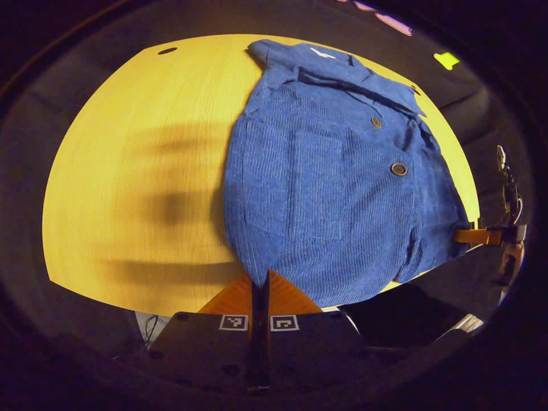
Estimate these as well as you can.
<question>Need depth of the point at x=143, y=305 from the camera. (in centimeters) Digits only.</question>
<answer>14.4</answer>
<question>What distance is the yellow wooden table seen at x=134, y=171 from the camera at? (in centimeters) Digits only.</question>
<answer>16.1</answer>
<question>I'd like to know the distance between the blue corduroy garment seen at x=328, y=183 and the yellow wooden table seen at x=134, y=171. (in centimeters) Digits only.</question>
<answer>21.8</answer>
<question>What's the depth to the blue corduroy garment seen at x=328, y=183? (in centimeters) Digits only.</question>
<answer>18.4</answer>
